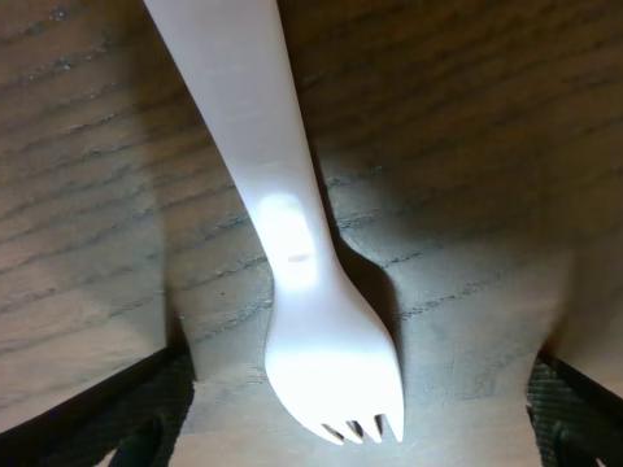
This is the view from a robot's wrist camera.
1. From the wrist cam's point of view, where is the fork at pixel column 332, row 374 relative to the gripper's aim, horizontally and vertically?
left 0.5cm, up 0.9cm
